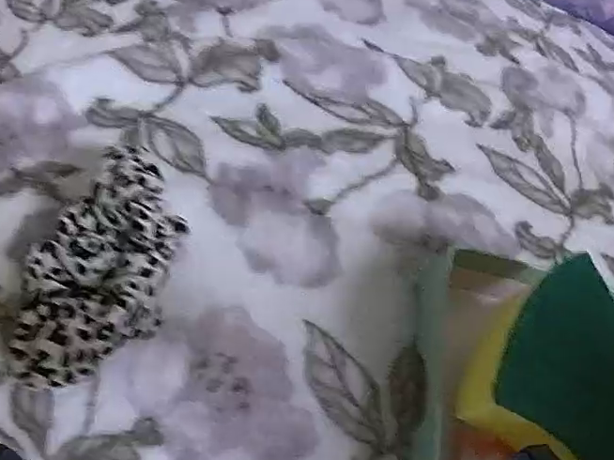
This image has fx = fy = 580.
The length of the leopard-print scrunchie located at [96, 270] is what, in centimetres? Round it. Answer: 8
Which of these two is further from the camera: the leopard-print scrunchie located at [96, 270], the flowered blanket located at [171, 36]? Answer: flowered blanket
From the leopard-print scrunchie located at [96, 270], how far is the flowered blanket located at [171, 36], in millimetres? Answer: 150
